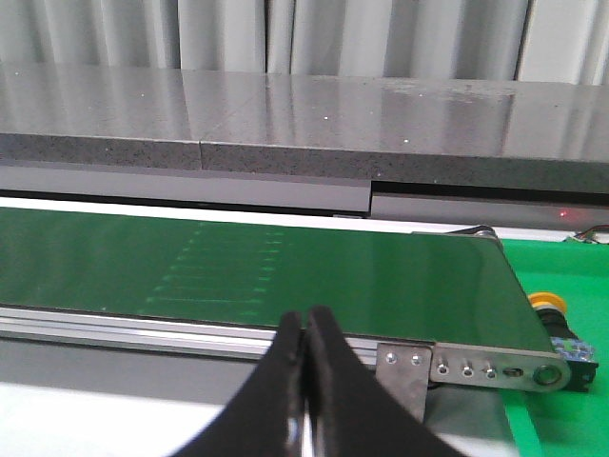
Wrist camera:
Question: Depth check: is the spot at (157,438) in front of the spot at (365,167) from the camera's point of view?
a: No
b: Yes
Answer: b

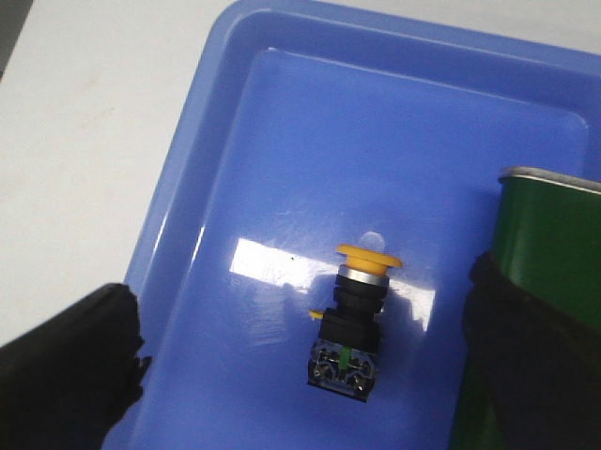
Question: Depth check: is the spot at (108,371) in front of the spot at (279,312) from the camera's point of view?
a: No
b: Yes
Answer: b

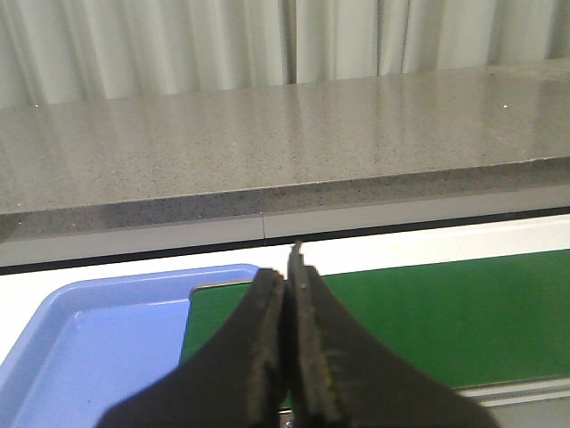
Question: Depth check: is the spot at (154,46) in front of the spot at (324,316) from the camera's point of view?
a: No
b: Yes
Answer: a

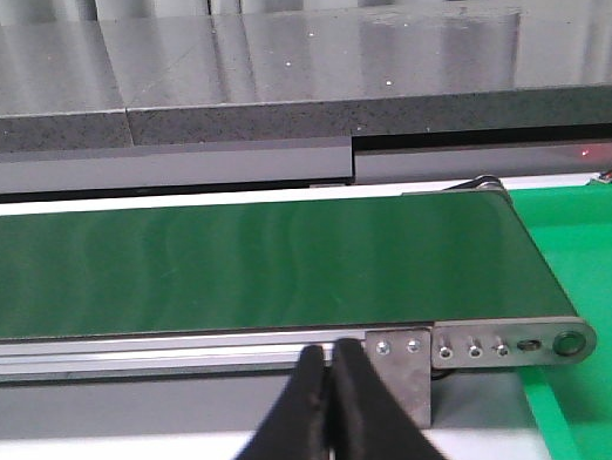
Question: Depth check: is the spot at (494,425) in front of the spot at (318,175) from the camera's point of view?
a: No
b: Yes
Answer: b

